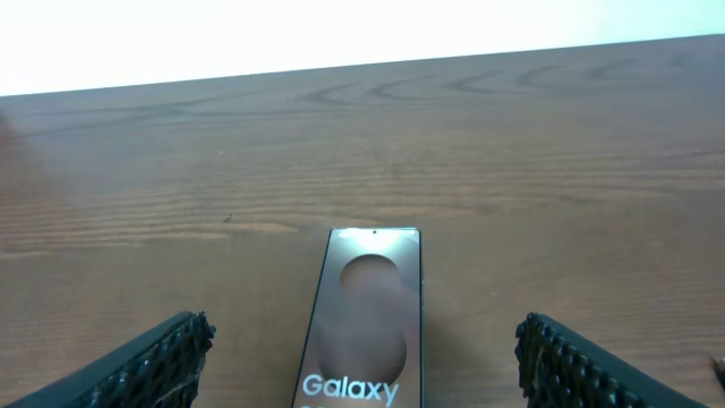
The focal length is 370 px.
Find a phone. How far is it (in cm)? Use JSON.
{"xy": [360, 367], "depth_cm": 22.5}
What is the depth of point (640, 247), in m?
0.289
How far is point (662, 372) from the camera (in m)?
0.221
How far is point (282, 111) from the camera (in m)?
0.484
